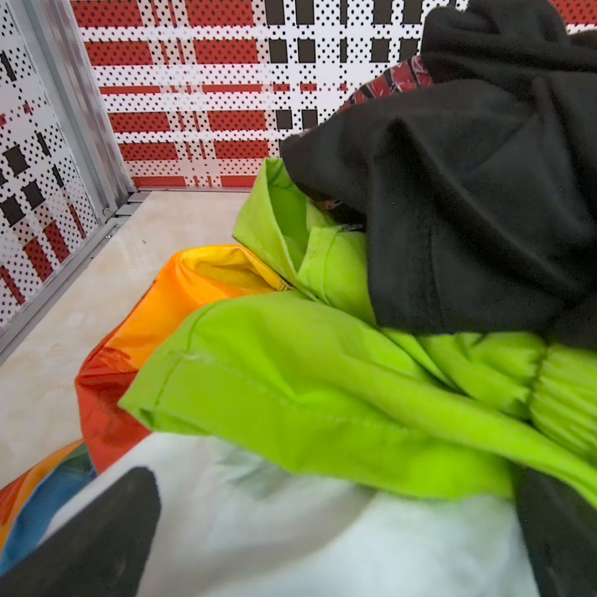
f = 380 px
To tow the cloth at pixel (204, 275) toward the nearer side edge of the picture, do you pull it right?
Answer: no
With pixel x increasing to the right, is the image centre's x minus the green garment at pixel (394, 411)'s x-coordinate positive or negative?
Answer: negative
